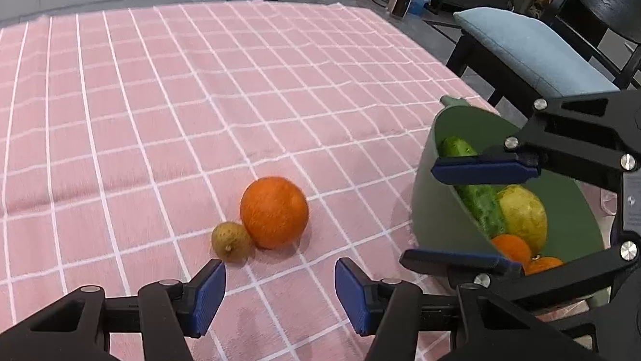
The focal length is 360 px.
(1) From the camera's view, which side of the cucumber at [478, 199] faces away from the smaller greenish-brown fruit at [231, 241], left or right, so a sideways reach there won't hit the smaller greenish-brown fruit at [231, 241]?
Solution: right
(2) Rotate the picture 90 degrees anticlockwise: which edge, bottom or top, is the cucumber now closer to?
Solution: top
